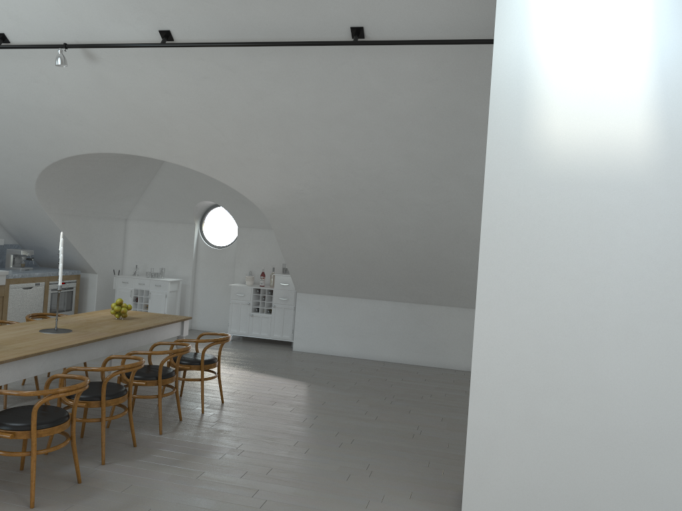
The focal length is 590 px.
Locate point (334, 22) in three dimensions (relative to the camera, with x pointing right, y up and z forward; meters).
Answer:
(-0.06, 1.91, 5.23)

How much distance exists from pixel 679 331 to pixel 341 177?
419cm

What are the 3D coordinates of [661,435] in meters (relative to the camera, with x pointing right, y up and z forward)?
(1.82, -1.12, 3.35)

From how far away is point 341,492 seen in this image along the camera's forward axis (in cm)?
415

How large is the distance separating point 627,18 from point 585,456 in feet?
8.40

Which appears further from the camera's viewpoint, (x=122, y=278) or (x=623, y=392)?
(x=122, y=278)

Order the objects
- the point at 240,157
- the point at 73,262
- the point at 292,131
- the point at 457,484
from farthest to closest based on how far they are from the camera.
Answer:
1. the point at 73,262
2. the point at 240,157
3. the point at 292,131
4. the point at 457,484

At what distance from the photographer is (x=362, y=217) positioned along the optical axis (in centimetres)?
737

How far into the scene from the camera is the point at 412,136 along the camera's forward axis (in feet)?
20.1

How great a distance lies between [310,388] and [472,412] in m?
3.64

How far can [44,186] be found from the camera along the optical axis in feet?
27.5

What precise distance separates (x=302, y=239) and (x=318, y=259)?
19.1 inches

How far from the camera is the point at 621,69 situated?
3438mm

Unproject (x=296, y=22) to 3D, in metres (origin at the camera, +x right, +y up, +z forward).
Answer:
(-0.40, 1.94, 5.30)

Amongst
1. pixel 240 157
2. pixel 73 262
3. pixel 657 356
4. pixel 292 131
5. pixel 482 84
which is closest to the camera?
pixel 657 356

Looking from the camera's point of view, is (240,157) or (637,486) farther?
(240,157)

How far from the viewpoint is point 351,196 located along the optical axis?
709 cm

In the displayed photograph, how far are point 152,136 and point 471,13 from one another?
12.9ft

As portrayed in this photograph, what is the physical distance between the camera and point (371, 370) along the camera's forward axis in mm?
8177

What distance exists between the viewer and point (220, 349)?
6095 mm

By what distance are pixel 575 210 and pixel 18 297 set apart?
7.95 meters

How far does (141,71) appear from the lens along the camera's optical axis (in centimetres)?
614

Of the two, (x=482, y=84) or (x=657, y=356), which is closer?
(x=657, y=356)
